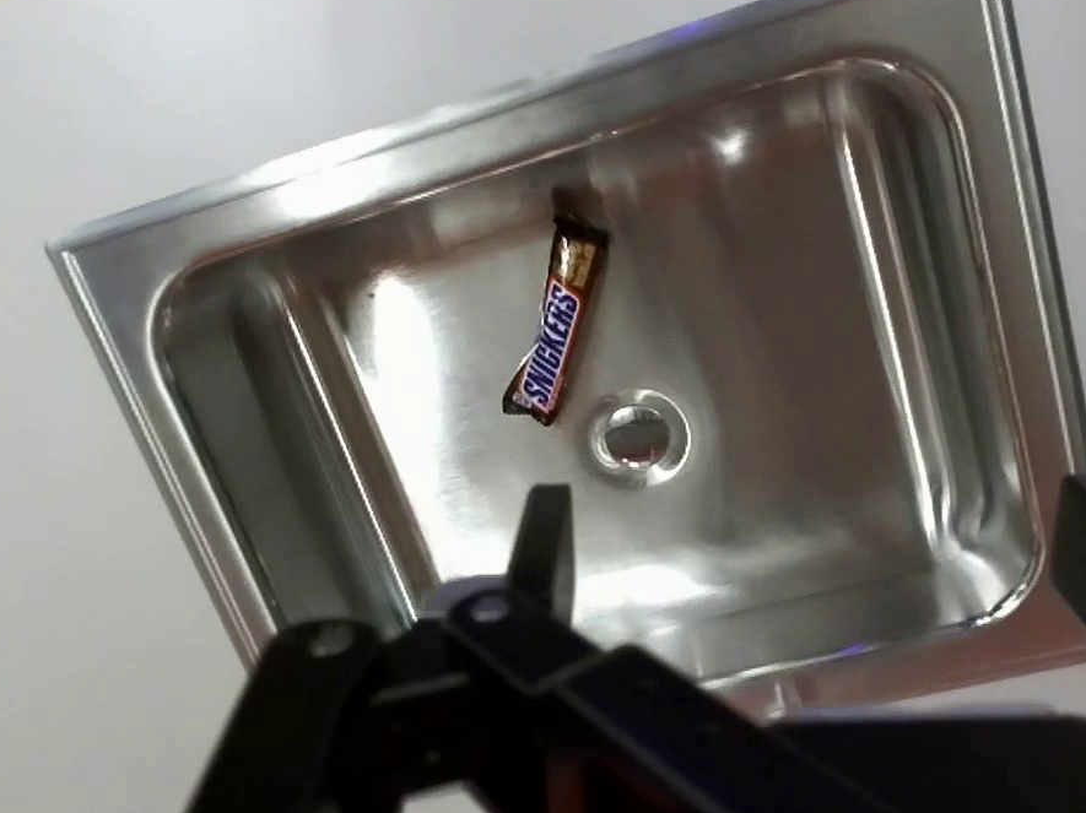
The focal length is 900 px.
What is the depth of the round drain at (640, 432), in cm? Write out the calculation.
Real size ≈ 6.5 cm
Edge pixels: (624, 483), (655, 391)
Size in the image = √((655 − 624)² + (483 − 391)²) = 97 px
Depth = focal length × real size ÷ size in the image = 900 × 6.5 ÷ 97 = 60.3 cm
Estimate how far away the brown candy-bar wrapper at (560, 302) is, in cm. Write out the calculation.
Real size ≈ 12.5 cm
Edge pixels: (528, 414), (584, 223)
Size in the image = √((584 − 528)² + (414 − 223)²) = 199 px
Depth = focal length × real size ÷ size in the image = 900 × 12.5 ÷ 199 = 56.5 cm
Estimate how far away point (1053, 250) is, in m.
0.422
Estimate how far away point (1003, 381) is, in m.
0.459
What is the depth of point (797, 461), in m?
0.580
